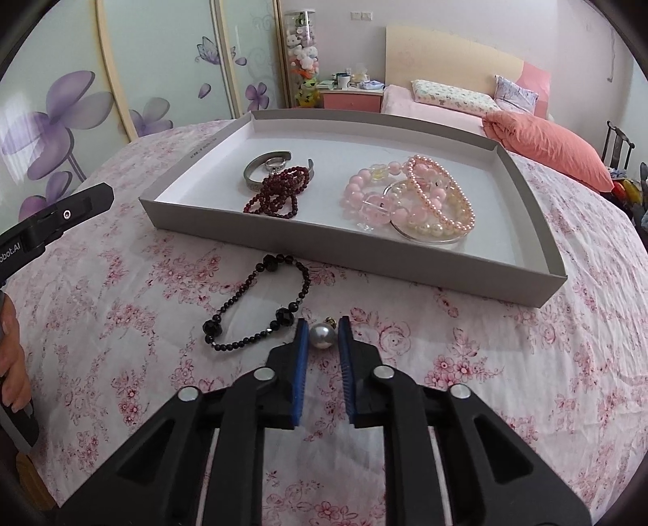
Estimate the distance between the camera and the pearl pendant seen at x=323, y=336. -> 117 mm, roughly.
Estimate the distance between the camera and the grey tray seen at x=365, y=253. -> 133 mm, roughly.
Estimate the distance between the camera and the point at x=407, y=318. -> 129 mm, roughly.
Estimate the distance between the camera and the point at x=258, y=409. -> 63 mm, roughly.
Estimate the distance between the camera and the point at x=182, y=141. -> 340 mm, roughly.
